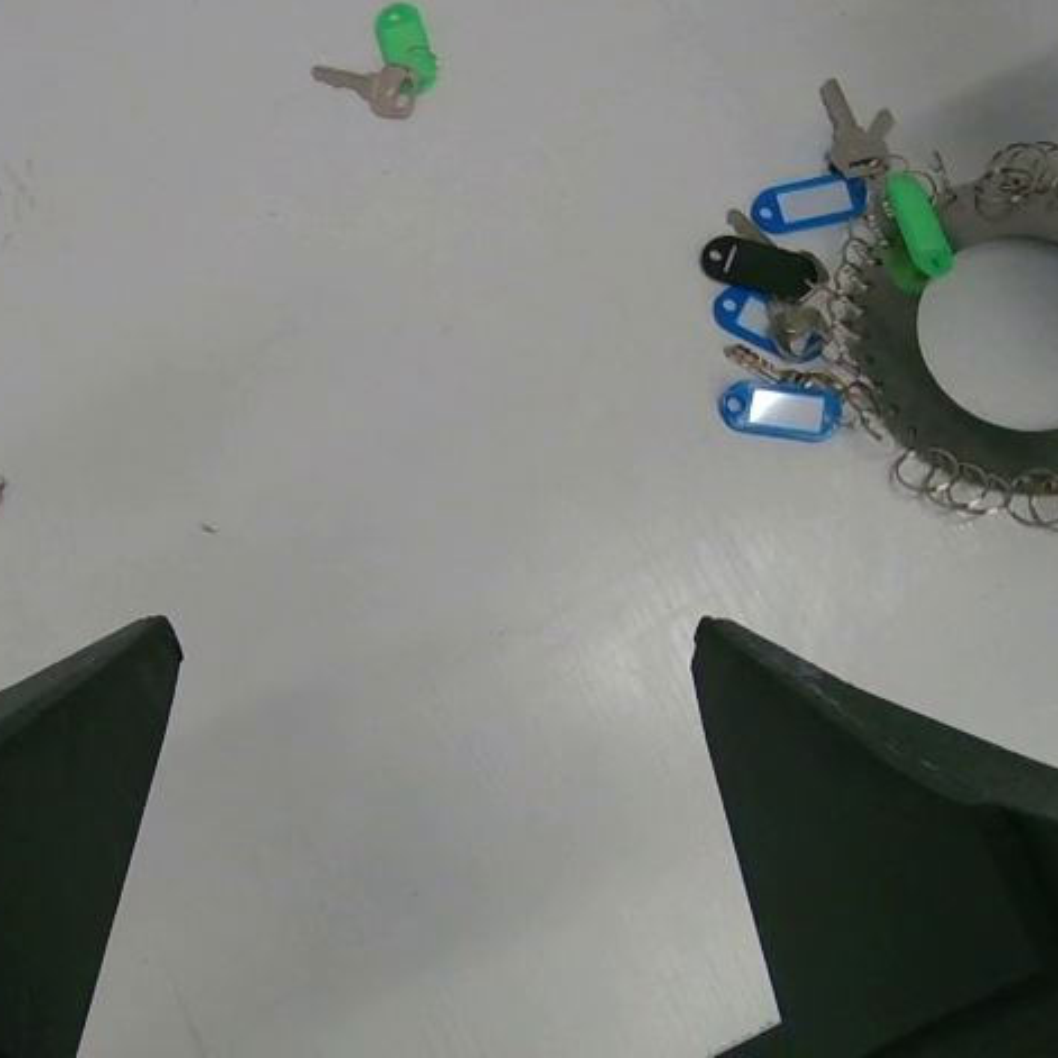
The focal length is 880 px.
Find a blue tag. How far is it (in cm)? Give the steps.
Position in the image: (832, 198)
Opposite edges: (754, 214), (868, 193)
Span in pixels = √((868 - 754)² + (214 - 193)²) = 116 px
True span ≈ 5.0 cm
Distance = focal length × true span / span in pixels = 880 × 5.0 / 116 = 37.9 cm
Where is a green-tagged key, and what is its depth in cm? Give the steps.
Position in the image: (908, 198)
Opposite edges: (896, 176), (941, 274)
Span in pixels = √((941 - 896)² + (274 - 176)²) = 108 px
True span ≈ 4.5 cm
Distance = focal length × true span / span in pixels = 880 × 4.5 / 108 = 36.7 cm
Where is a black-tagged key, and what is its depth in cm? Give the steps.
Position in the image: (737, 261)
Opposite edges: (704, 253), (817, 285)
Span in pixels = √((817 - 704)² + (285 - 253)²) = 117 px
True span ≈ 4.9 cm
Distance = focal length × true span / span in pixels = 880 × 4.9 / 117 = 36.9 cm
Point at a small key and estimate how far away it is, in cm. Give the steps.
Position in the image: (856, 149)
Opposite edges: (835, 130), (892, 122)
Span in pixels = √((892 - 835)² + (130 - 122)²) = 58 px
True span ≈ 2.6 cm
Distance = focal length × true span / span in pixels = 880 × 2.6 / 58 = 39.4 cm
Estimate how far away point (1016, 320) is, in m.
0.37
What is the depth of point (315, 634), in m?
0.37
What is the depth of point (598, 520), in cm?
36.6
